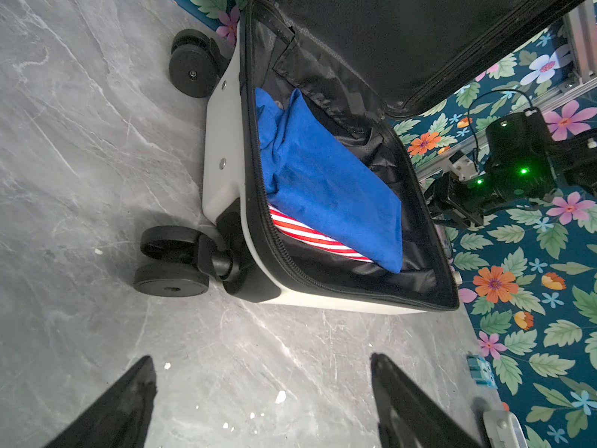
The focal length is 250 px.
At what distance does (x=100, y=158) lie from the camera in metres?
0.216

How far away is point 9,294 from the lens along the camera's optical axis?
143mm

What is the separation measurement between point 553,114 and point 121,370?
40.59 inches

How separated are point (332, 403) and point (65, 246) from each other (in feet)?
1.003

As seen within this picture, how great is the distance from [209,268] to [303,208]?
0.117 meters

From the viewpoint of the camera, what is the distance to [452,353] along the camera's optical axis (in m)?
0.559

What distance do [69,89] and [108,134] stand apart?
0.053 meters

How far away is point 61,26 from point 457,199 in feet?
2.044

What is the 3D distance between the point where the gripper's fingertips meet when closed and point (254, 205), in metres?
0.097

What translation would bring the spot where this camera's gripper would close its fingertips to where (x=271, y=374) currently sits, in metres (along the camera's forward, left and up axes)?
(0.160, 0.016, -0.092)

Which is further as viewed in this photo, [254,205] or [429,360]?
[429,360]

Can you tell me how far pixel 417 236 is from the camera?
0.447 m

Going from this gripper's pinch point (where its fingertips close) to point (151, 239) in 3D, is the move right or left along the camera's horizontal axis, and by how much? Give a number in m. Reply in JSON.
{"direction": "left", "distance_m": 0.101}

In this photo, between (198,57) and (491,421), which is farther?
(491,421)

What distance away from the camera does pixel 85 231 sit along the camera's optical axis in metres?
0.186

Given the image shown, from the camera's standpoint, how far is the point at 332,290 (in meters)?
0.193

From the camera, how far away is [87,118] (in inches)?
8.68

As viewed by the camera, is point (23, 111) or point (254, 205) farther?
point (23, 111)

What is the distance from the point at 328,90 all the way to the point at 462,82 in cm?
22.2

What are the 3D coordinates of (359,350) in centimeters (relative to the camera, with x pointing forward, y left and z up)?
(36.1, -8.3, -16.6)

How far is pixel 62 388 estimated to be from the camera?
0.474ft

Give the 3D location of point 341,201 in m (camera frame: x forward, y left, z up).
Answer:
(0.318, -0.051, 0.026)

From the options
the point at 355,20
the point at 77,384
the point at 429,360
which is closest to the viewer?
the point at 77,384

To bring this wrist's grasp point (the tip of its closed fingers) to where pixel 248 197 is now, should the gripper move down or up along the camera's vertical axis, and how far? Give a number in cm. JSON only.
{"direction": "up", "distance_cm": 6.9}

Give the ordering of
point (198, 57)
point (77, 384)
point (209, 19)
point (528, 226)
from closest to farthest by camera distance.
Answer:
1. point (77, 384)
2. point (198, 57)
3. point (209, 19)
4. point (528, 226)

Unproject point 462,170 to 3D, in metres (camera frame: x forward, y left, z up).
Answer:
(0.518, -0.308, 0.096)

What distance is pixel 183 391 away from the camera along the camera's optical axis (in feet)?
0.631
